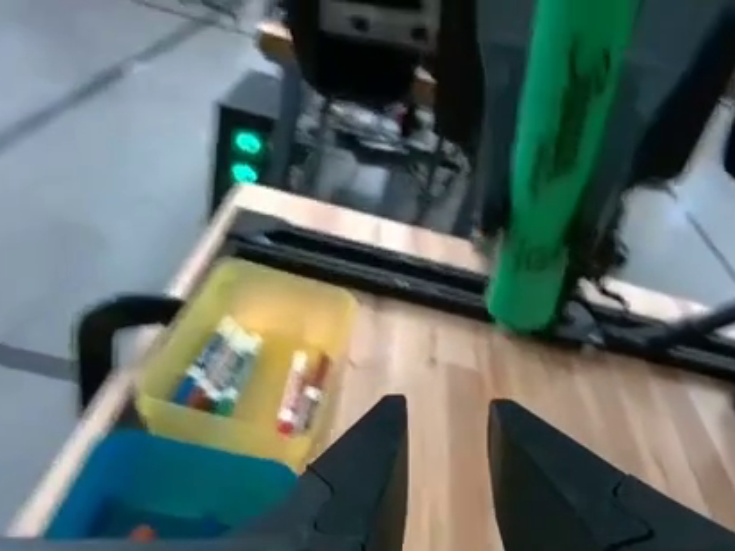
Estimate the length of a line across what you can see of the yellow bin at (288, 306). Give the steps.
Actual span: about 15.1 cm
Opposite edges: (167, 338), (337, 385)
Span in pixels = sqrt((337 - 167)^2 + (385 - 338)^2) = 176 px
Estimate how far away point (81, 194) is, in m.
2.242
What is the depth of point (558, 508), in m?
0.073
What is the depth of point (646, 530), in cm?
6.1
